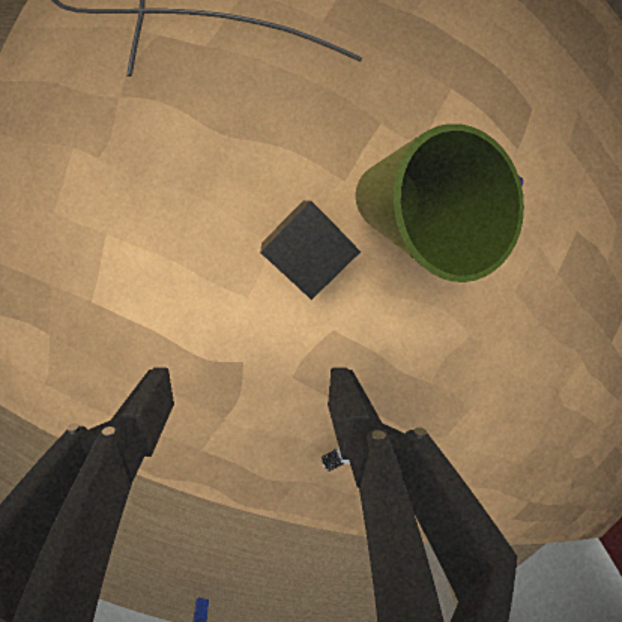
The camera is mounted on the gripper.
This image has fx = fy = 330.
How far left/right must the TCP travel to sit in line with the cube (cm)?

That's 3.1 cm to the right.

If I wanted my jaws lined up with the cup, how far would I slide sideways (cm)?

Roughly 11.5 cm to the right.

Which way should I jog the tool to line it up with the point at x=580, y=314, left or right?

Should be right.

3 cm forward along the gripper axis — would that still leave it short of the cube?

Yes

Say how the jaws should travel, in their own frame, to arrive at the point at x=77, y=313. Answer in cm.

Head 14.5 cm to the left, 1.0 cm up and 9.0 cm forward.

